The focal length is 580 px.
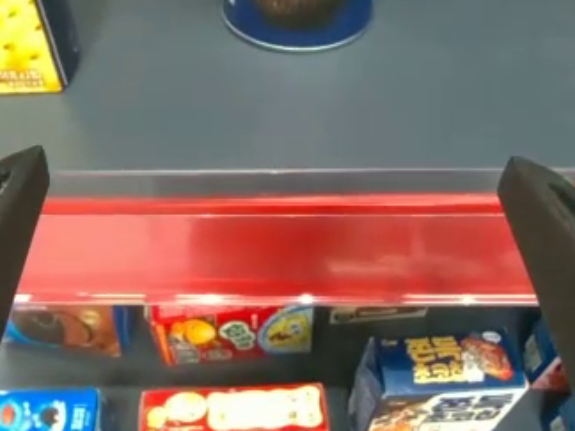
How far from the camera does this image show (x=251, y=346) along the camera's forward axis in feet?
1.777

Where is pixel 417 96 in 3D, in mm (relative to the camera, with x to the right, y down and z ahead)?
(47, -43, 216)

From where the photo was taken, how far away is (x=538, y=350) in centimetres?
52.2

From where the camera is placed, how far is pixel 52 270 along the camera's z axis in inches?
7.58

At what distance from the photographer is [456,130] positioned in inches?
8.19

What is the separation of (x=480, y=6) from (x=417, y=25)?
32 mm

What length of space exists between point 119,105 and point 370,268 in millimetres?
106

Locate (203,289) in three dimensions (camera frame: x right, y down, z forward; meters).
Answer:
(-0.030, 0.026, 0.201)

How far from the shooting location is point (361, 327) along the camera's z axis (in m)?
0.574

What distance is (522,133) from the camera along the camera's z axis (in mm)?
209

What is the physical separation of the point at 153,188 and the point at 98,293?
4.4 centimetres

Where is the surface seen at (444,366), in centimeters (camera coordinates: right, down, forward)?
(10.7, 10.4, 41.5)

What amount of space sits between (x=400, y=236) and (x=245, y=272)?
5.3 cm

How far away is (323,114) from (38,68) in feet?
0.341

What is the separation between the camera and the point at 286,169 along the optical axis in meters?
0.192

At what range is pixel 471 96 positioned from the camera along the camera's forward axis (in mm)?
218

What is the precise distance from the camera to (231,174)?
0.622 feet

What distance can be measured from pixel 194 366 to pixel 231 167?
39.4 cm
